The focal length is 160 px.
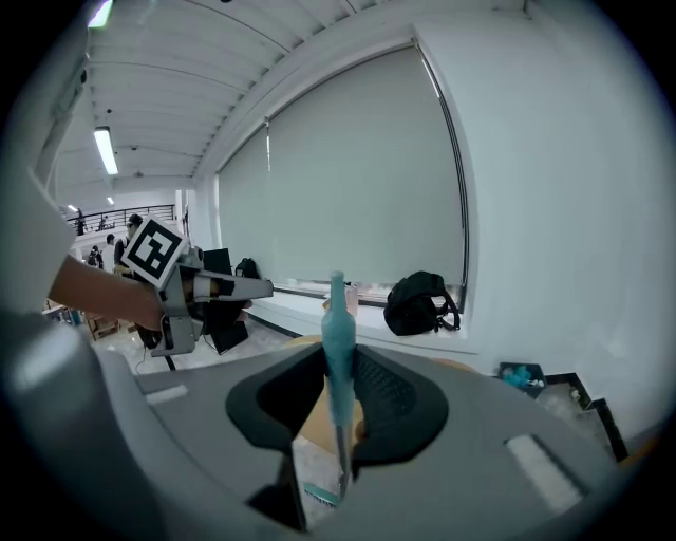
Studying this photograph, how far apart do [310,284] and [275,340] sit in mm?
749

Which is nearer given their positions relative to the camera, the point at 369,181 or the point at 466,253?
the point at 466,253

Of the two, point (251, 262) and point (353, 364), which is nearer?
point (353, 364)

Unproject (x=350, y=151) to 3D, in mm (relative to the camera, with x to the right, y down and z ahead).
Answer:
(75, -888, 1070)

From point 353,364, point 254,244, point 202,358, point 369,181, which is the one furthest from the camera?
point 254,244

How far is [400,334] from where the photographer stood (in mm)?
883

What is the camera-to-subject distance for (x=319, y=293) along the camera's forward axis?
1.66 meters

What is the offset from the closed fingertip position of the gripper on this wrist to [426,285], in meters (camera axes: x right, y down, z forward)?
(0.480, 0.051, 0.708)

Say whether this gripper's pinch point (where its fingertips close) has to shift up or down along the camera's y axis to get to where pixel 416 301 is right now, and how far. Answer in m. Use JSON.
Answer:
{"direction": "down", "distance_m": 0.134}

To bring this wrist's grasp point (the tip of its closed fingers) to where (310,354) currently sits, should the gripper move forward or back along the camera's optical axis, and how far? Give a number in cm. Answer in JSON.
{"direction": "back", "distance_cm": 2.0}

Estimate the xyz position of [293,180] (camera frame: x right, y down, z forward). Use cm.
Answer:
(-46.0, -84.5, 140.8)

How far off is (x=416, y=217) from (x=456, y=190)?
0.30 m

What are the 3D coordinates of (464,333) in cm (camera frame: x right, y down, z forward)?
(72.6, 39.0, 75.7)

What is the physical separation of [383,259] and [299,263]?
0.86 meters

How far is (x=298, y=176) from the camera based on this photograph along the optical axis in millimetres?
1370

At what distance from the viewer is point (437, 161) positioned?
31.51 inches

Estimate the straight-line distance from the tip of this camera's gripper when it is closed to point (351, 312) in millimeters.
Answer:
1128

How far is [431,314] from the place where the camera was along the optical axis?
0.82m

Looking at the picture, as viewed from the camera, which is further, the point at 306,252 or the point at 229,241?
the point at 229,241

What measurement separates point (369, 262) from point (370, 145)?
87.6 cm

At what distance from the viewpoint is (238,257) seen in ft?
7.58

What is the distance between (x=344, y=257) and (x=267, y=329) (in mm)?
1395

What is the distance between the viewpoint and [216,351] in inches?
52.75

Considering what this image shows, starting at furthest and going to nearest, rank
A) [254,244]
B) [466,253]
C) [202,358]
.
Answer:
[254,244] → [202,358] → [466,253]

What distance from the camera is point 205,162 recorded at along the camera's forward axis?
2.12m

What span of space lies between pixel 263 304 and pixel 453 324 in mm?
1885

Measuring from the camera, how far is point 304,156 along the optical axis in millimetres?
1289
